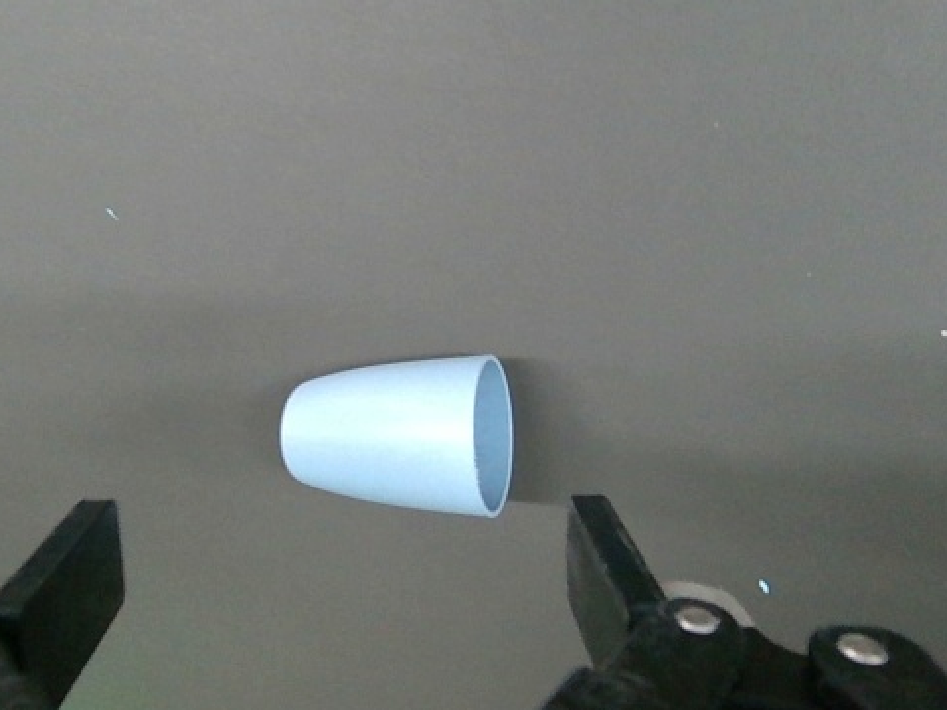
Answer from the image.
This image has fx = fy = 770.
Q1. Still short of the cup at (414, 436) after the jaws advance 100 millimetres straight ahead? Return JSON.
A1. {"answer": true}

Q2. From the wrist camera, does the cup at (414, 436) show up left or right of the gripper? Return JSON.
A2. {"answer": "right"}

